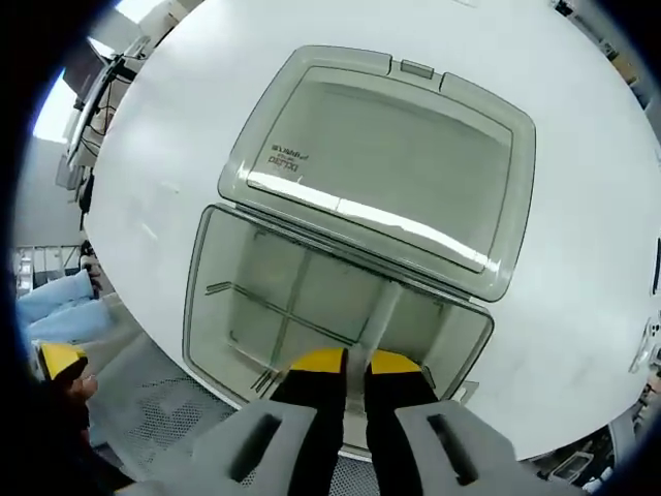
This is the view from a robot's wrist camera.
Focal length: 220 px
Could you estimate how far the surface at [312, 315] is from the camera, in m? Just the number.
0.142
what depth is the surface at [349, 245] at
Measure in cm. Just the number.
9.9
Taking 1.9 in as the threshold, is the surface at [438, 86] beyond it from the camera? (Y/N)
Y
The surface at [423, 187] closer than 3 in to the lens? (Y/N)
N
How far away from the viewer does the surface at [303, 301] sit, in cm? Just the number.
14.2
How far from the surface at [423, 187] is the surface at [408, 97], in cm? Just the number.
6.0
